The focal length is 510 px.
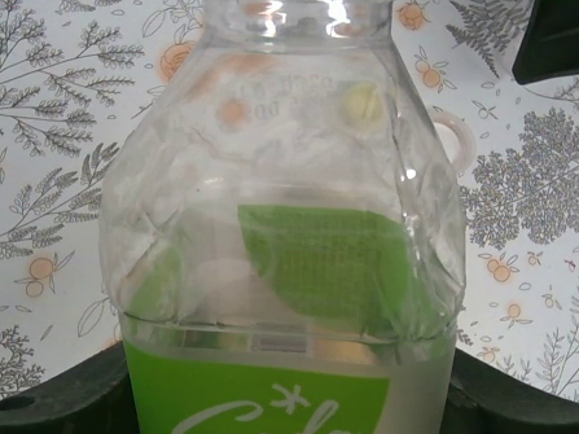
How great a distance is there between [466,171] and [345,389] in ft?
0.92

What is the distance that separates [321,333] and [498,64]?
33.0 cm

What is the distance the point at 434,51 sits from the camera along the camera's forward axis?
0.34 m

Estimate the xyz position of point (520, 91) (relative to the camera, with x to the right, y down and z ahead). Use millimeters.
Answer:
(156, -85, 349)

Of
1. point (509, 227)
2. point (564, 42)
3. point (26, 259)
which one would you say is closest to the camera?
point (26, 259)

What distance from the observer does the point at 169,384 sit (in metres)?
0.08

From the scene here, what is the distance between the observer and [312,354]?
74 mm

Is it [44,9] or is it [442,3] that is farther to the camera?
[442,3]

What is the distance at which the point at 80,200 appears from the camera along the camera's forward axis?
273 mm

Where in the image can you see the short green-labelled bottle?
(288, 257)

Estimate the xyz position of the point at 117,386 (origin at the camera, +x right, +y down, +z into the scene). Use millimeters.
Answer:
(-28, 28, 80)

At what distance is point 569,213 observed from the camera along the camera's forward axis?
338 mm

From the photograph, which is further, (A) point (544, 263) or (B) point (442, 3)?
(B) point (442, 3)

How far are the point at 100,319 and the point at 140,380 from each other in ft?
0.66

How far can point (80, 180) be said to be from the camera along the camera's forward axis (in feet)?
0.90

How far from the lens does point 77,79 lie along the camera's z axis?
0.938 feet

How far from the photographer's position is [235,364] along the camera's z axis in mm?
74

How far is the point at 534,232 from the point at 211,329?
12.04 inches
